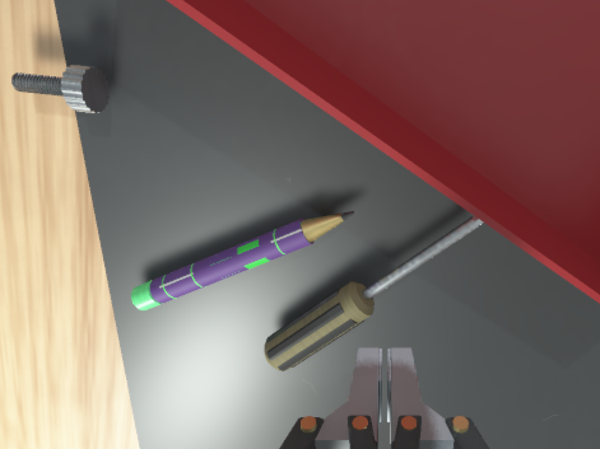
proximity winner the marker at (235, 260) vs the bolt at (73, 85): The bolt
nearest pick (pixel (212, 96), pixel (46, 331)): Pixel (212, 96)
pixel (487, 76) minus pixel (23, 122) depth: -58 mm
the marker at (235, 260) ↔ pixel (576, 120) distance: 175 mm
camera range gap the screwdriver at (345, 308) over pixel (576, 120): 48 mm
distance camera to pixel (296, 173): 216 mm
